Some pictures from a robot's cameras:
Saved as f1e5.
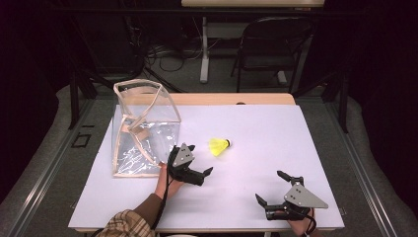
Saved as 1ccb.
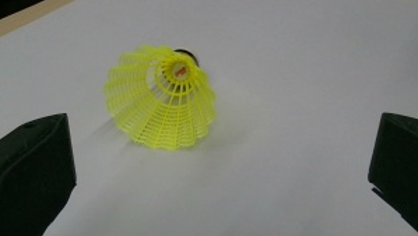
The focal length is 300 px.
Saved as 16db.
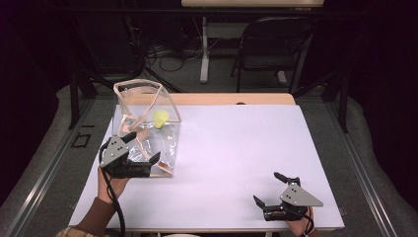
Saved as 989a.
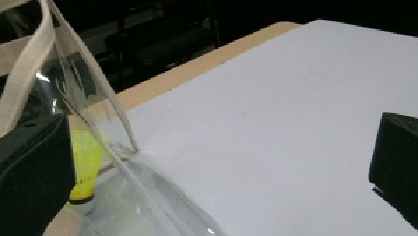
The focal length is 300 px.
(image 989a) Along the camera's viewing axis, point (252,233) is 26.5 centimetres out.
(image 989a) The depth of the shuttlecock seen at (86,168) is 28.5 centimetres.
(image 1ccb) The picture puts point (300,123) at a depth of 19.7 centimetres.
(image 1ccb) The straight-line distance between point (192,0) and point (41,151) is 29.7 centimetres.
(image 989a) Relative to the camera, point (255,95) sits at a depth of 44.4 centimetres.
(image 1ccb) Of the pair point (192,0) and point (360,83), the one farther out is point (192,0).
